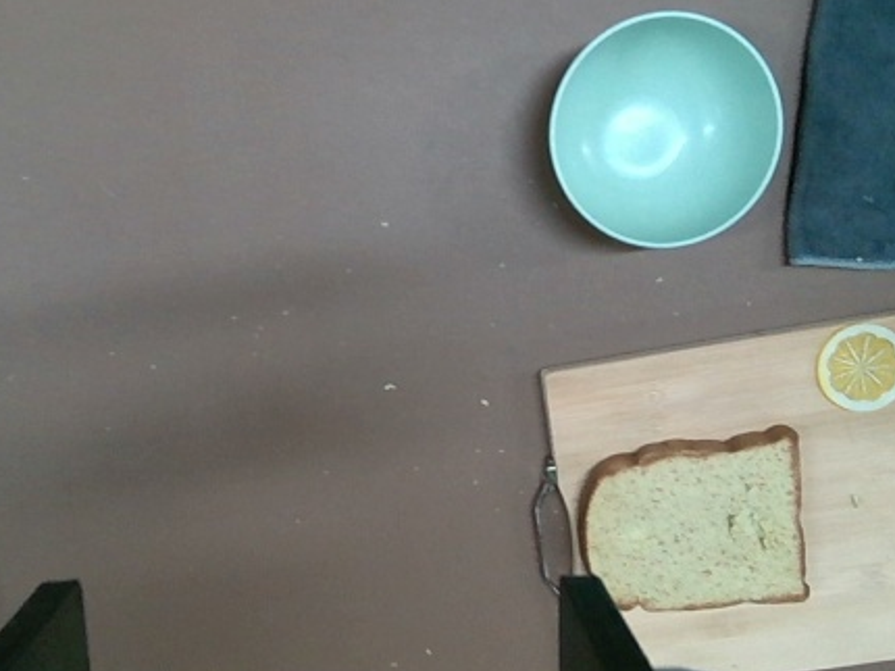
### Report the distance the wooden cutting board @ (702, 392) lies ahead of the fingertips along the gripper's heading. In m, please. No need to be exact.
approximately 0.35 m

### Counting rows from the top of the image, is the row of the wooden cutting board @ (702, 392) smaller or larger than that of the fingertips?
smaller

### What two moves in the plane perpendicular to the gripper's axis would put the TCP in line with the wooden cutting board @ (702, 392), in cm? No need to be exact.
23 cm to the right, 4 cm down

